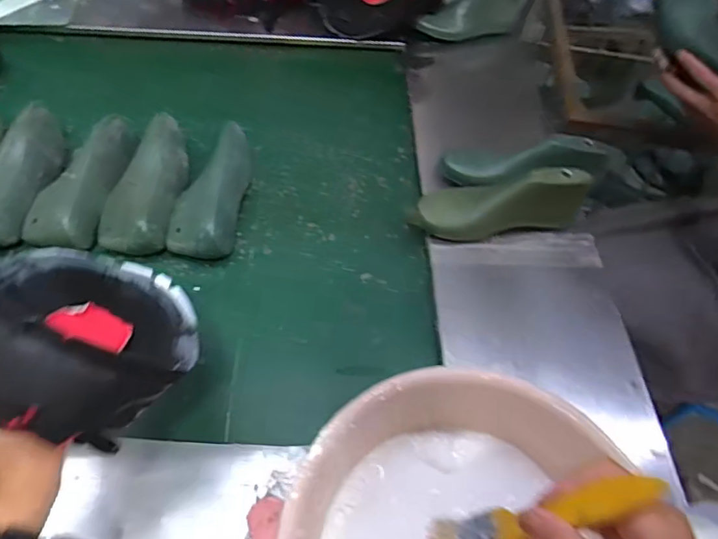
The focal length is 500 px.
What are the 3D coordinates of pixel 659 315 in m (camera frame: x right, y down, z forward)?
(0.499, 0.076, 0.837)

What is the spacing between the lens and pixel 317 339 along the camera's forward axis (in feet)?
2.15

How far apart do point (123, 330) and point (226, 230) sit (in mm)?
252

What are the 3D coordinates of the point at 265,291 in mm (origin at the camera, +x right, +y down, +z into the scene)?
(-128, 30, 696)

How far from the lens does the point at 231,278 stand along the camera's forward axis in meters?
0.69

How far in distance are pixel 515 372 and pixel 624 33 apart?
126.5 centimetres

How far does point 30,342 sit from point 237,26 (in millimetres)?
866

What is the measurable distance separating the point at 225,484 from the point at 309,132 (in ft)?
1.90

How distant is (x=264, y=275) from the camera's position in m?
0.71

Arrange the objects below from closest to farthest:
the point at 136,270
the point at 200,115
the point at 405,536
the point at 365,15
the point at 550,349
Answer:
the point at 405,536, the point at 136,270, the point at 550,349, the point at 200,115, the point at 365,15

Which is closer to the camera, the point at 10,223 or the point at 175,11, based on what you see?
the point at 10,223

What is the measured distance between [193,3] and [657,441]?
1.10 m

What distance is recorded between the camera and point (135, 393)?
1.279 feet

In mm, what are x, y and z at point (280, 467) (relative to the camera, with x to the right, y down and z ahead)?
(-82, 207, 525)

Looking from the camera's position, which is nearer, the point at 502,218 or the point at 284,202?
the point at 502,218

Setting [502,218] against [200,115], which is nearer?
[502,218]

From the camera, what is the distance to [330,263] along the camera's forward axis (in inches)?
28.66

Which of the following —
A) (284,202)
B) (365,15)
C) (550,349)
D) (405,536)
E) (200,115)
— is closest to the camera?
(405,536)

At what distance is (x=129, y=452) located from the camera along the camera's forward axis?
547 mm

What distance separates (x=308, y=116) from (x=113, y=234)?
0.38m

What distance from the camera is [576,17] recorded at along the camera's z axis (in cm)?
143.8

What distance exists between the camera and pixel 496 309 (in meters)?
0.66

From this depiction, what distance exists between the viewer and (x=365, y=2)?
38.39 inches
